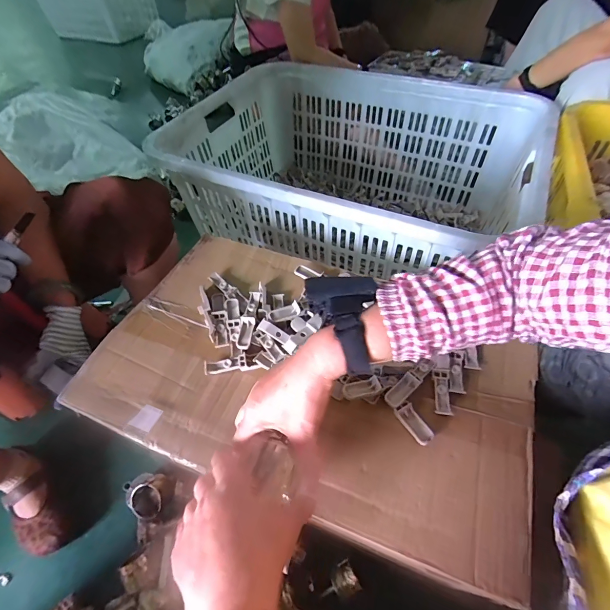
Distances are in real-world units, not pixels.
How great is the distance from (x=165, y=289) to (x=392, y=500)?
44.9 cm

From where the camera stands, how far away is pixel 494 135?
851 mm

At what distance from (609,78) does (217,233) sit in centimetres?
96.7

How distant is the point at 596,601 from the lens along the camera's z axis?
8.64 inches

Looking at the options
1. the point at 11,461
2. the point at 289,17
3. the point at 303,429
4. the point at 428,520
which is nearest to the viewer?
the point at 303,429

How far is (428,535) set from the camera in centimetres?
34.1

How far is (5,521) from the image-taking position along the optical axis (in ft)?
2.23

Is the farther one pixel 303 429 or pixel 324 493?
pixel 324 493

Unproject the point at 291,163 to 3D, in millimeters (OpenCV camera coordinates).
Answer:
(-47, -492, 1167)

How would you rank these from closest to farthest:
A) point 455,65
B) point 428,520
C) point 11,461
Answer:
1. point 428,520
2. point 11,461
3. point 455,65

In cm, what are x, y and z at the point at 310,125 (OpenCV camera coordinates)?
(1.7, -56.3, 105.5)

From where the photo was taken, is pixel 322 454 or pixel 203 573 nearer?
pixel 203 573

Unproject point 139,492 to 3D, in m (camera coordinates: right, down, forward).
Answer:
(-0.305, 0.345, 0.618)

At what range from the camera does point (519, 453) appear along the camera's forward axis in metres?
0.38

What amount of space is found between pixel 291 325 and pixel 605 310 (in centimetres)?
35.7

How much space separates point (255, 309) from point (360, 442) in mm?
239

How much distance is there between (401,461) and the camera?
15.33 inches

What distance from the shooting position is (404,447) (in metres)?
0.40

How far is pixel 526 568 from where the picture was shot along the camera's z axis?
12.58 inches

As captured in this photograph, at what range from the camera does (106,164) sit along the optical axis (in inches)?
48.56

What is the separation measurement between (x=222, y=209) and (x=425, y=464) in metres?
0.65

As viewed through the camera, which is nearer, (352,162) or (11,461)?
(11,461)

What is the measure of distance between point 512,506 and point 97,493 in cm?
76.7
